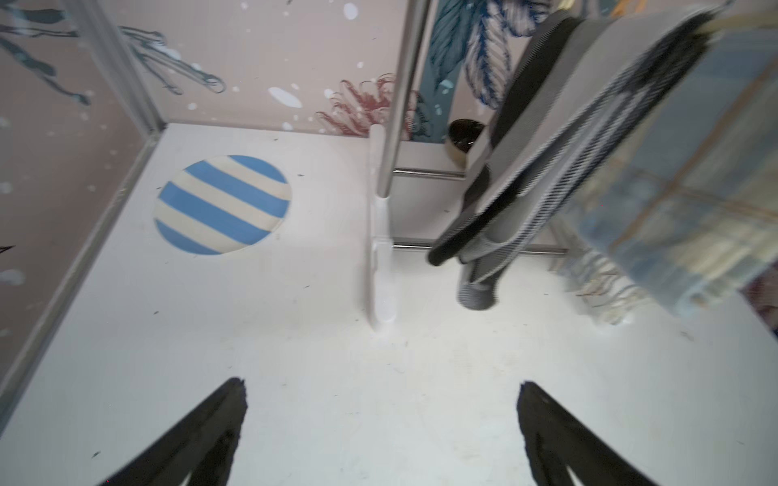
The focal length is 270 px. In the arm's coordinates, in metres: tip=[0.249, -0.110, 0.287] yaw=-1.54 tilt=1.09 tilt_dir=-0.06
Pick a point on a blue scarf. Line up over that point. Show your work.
Blue scarf: at (682, 189)
Where the gripper would land: (347, 427)
Gap right in the image: about 0.304 m
Gap up in the image: about 0.175 m
Image right, in the arm's axes = (cos(yaw), sin(yaw)) = (cos(-1.54), sin(-1.54)) = (0.031, -1.000)
Image up, in the arm's axes = (-sin(yaw), cos(yaw)) = (1.000, 0.031)
Move = gap right * image right + gap up * image up = 0.304 * (0.031, -1.000) + 0.175 * (1.000, 0.031) = (0.184, -0.299) m
Goal = tip + move = (0.249, -0.110) + (0.184, -0.299) = (0.433, -0.409) m
Distance to move = sqrt(0.184^2 + (-0.299)^2) = 0.351 m
Lined up before moving (within 0.02 m)? 0.351 >= 0.02, so no
